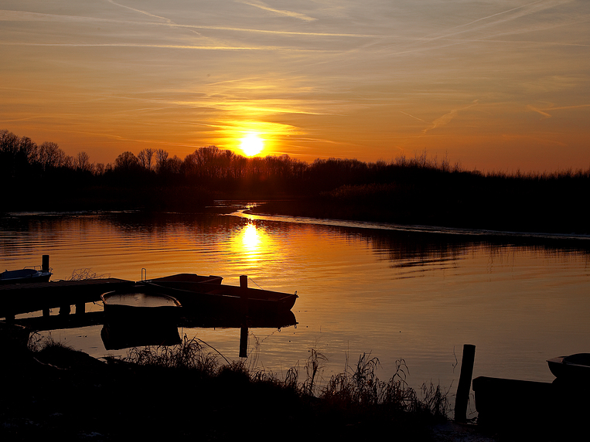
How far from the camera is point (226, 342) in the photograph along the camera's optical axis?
589 inches

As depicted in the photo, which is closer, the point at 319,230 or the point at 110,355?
the point at 110,355

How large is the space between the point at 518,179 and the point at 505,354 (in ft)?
212

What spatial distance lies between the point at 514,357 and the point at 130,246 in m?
28.9

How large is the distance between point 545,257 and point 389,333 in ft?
68.9

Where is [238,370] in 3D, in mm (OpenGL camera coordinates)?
(-1051, -2789, -10216)

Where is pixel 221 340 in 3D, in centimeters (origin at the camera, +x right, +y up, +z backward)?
(-204, -333, -1526)

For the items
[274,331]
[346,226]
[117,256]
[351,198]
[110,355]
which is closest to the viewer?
[110,355]

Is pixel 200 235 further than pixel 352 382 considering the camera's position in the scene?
Yes

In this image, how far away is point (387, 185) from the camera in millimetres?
67944

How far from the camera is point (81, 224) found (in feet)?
181

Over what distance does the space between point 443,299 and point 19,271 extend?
1556 cm

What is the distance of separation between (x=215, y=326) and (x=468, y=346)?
919 centimetres

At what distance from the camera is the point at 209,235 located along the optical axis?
45.4 meters

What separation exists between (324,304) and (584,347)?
827cm

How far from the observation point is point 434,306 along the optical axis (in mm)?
18960

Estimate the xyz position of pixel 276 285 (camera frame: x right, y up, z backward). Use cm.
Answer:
(-78, -271, -2297)

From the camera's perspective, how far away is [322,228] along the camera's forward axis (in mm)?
52394

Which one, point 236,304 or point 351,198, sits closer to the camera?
point 236,304

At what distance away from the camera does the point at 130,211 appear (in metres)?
79.3

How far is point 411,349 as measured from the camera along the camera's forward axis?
13.7m

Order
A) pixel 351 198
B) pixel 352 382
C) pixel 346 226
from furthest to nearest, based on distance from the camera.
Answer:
pixel 351 198, pixel 346 226, pixel 352 382

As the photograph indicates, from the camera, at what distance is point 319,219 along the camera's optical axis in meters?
62.9
